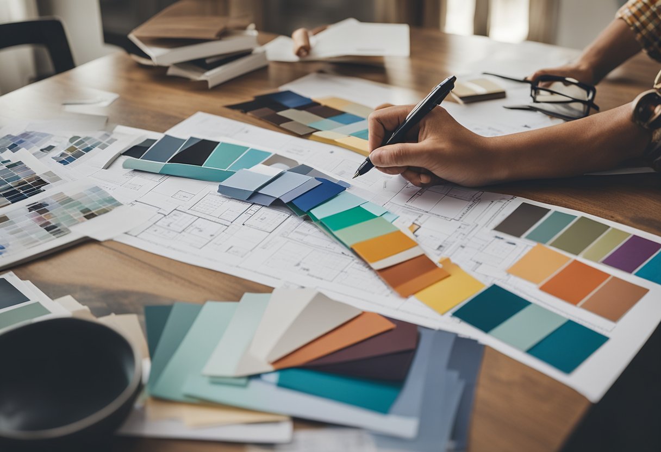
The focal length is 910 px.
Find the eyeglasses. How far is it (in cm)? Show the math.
Location: (557, 95)
Edge pixels: (484, 73), (597, 106)
Size in pixels = sqrt((597 - 484)^2 + (106 - 73)^2) = 118 px
Physical size ≈ 12.5 cm
Depth = focal length * physical size / size in pixels = 910 * 12.5 / 118 = 96.4 cm
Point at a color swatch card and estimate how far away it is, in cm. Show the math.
Location: (193, 157)
Edge pixels: (124, 155), (268, 157)
Size in pixels = sqrt((268 - 124)^2 + (157 - 155)^2) = 144 px
Physical size ≈ 13.5 cm
Depth = focal length * physical size / size in pixels = 910 * 13.5 / 144 = 85.3 cm
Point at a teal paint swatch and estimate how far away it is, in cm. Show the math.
Location: (341, 388)
Edge pixels: (279, 376), (395, 397)
Size in pixels = sqrt((395 - 279)^2 + (397 - 376)^2) = 118 px
Physical size ≈ 7.7 cm
Depth = focal length * physical size / size in pixels = 910 * 7.7 / 118 = 59.4 cm
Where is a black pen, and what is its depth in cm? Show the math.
Location: (413, 118)
Edge pixels: (354, 179), (455, 76)
Size in pixels = sqrt((455 - 354)^2 + (179 - 76)^2) = 144 px
Physical size ≈ 12.8 cm
Depth = focal length * physical size / size in pixels = 910 * 12.8 / 144 = 80.9 cm
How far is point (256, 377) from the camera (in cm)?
60.1
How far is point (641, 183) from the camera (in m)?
0.817
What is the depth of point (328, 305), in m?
0.652
